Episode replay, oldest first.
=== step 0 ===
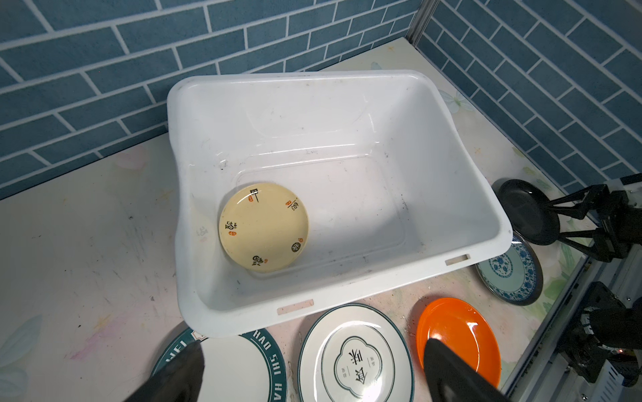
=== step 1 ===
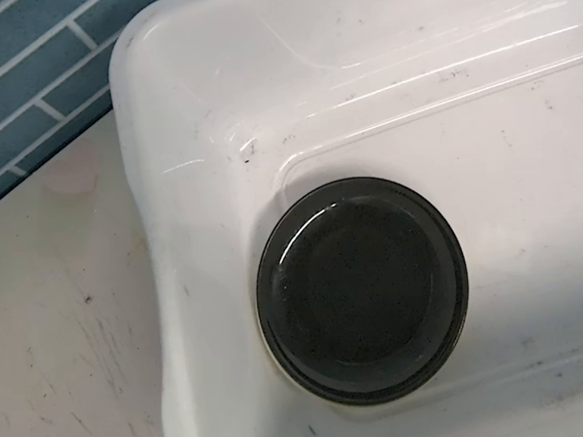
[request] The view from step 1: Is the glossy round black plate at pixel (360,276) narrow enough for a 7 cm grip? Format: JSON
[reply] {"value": false}
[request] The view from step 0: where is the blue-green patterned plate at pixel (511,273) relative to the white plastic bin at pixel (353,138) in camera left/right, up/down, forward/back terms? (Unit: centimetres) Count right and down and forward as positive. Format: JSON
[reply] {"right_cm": 32.0, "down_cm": 26.2, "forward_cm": -2.6}
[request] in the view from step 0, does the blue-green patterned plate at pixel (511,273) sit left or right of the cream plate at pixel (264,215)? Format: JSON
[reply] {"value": "right"}
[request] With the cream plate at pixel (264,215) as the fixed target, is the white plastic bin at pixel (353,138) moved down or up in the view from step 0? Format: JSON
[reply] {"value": "down"}
